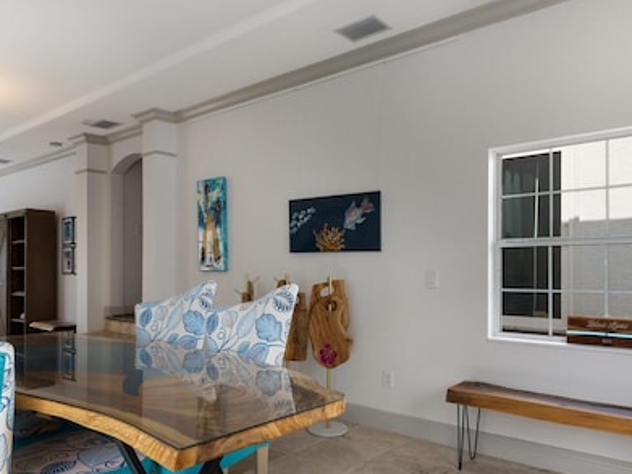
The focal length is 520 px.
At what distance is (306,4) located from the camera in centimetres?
321

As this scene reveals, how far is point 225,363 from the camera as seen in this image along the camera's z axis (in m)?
2.31

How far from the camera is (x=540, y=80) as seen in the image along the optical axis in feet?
10.1

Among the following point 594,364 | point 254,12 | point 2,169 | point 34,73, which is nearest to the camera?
point 594,364

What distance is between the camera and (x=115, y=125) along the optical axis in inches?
232

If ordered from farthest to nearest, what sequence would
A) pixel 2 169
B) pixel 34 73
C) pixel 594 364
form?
pixel 2 169 → pixel 34 73 → pixel 594 364

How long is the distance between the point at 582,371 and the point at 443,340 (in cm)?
85

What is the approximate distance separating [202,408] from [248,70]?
325cm

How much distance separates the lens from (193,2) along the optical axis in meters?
3.34

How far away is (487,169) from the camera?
3226 mm

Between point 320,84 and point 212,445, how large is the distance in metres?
3.36

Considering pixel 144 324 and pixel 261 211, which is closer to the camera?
pixel 144 324

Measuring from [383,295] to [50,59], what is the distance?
322cm

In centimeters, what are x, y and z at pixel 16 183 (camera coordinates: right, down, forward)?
(-465, -81, 818)

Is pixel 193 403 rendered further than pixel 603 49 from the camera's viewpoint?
No

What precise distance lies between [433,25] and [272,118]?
1626 millimetres

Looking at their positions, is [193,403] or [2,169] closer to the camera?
[193,403]

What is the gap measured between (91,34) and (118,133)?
8.13ft

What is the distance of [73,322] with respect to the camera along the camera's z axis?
674 centimetres

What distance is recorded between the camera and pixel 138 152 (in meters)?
6.00

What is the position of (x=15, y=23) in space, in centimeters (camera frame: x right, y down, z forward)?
(-204, -144, 363)

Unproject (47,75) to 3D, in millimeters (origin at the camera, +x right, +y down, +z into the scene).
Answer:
(-2309, -1383, 4572)

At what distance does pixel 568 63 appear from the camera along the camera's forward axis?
2967mm
